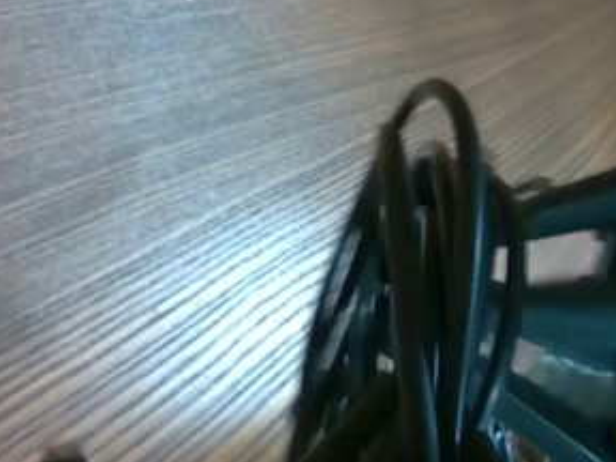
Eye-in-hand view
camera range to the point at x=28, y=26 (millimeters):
235
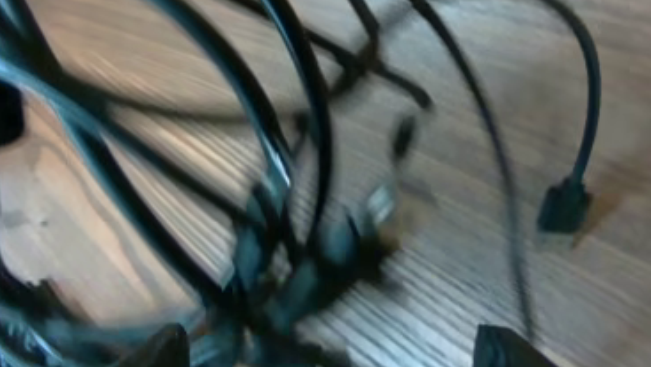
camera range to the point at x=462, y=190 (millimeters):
241
